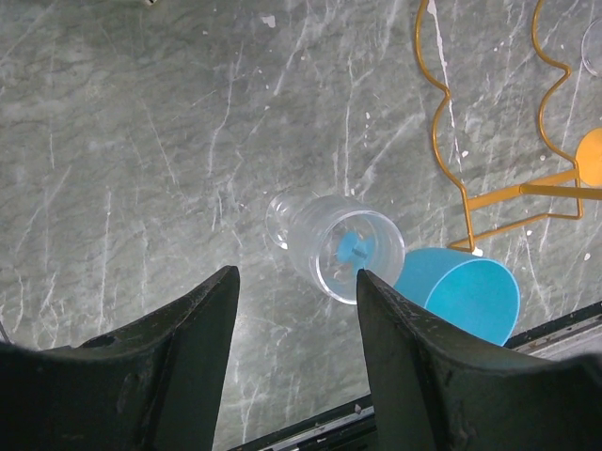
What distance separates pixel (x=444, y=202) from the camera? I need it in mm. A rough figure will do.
431

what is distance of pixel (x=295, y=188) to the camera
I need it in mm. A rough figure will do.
388

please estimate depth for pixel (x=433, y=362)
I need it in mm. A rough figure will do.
68

